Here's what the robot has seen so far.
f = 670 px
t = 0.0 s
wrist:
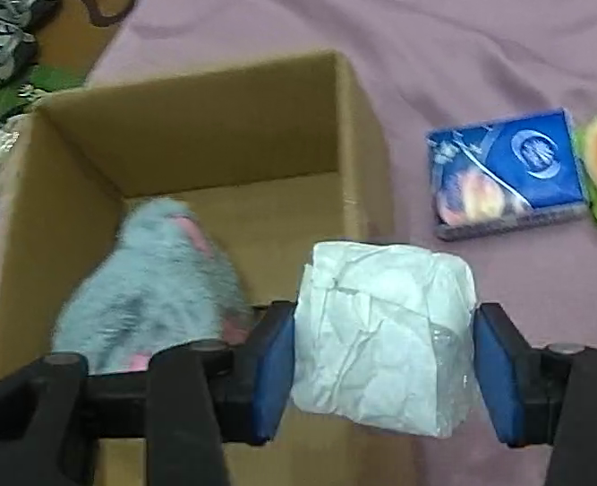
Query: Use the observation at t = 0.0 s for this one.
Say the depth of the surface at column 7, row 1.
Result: 1.063 metres
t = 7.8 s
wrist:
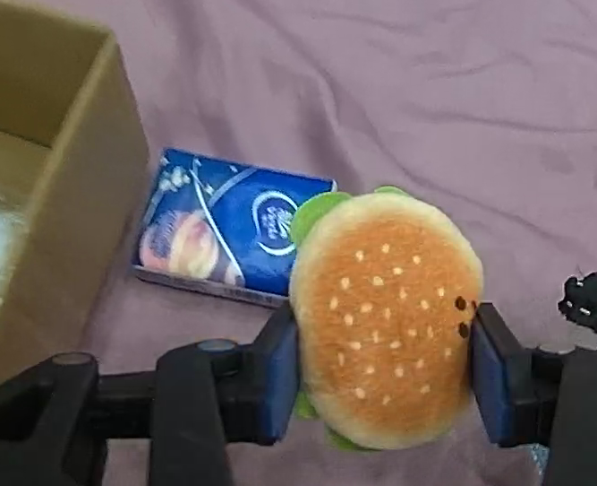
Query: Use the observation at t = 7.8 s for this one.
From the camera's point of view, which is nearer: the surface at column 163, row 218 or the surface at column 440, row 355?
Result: the surface at column 440, row 355
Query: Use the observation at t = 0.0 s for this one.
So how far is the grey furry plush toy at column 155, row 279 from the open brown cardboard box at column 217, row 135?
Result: 0.080 metres
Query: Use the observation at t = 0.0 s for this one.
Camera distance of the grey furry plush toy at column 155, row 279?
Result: 0.268 metres
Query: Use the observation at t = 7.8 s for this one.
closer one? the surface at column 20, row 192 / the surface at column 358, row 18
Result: the surface at column 20, row 192
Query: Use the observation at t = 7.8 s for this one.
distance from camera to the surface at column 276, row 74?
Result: 0.292 metres
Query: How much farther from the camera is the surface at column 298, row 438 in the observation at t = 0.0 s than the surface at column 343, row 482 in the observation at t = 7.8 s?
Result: 0.053 metres
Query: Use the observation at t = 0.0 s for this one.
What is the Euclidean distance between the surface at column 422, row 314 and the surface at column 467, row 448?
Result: 0.163 metres
